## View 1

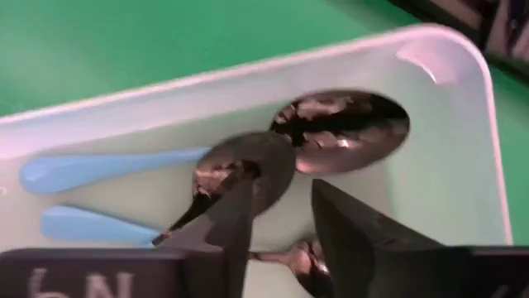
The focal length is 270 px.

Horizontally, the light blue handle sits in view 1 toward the left.
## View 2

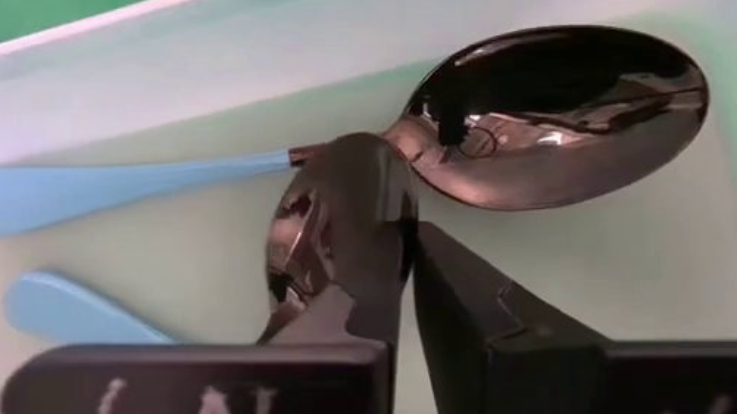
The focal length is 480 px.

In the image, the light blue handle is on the left.
